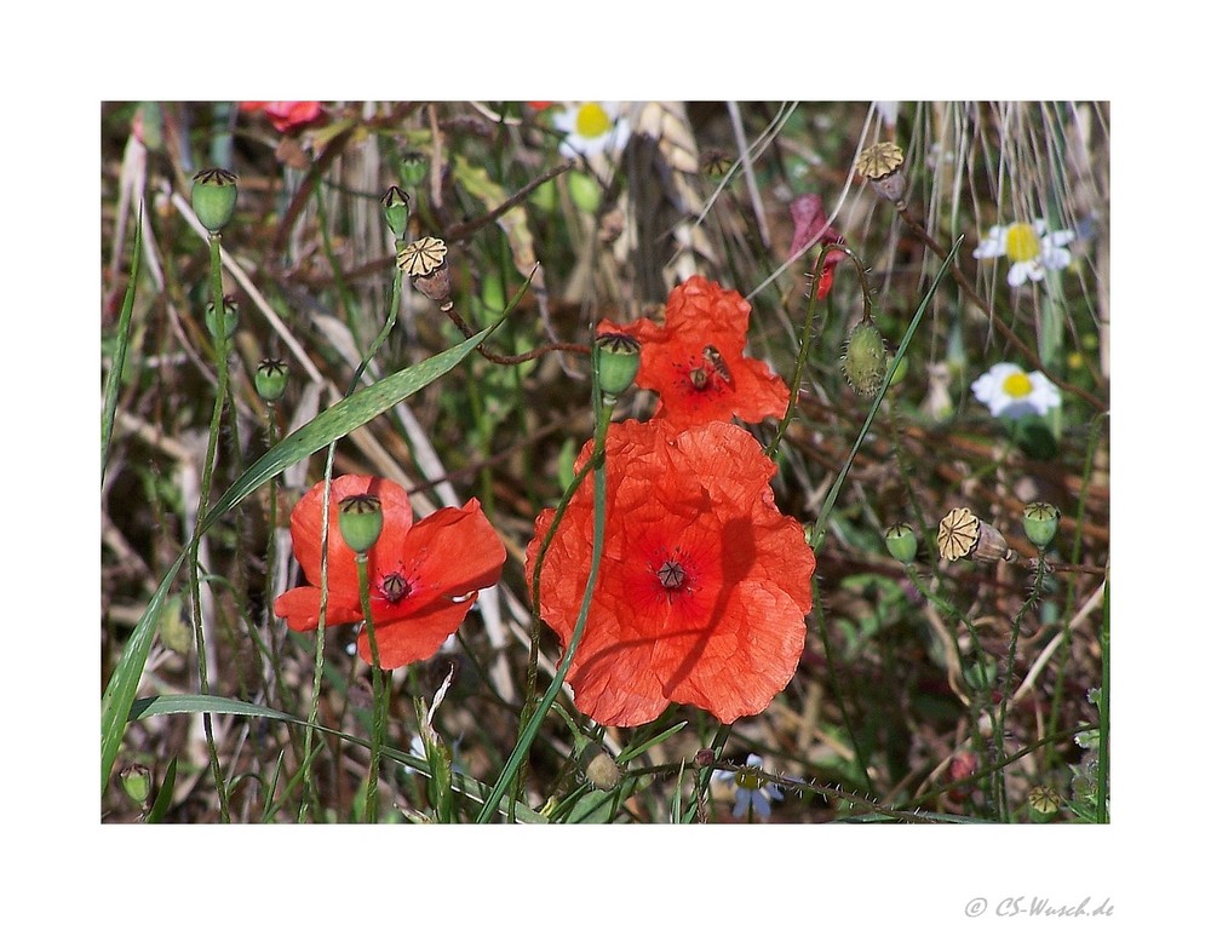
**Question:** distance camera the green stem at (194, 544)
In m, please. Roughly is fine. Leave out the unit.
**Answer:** 0.43

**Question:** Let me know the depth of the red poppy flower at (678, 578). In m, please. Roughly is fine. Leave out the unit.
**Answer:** 0.45

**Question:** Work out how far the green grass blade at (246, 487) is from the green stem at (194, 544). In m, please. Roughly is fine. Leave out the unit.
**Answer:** 0.02

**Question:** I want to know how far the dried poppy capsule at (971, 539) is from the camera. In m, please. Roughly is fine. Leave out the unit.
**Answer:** 0.46

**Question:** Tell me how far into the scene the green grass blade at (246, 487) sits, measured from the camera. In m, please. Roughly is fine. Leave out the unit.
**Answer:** 0.43

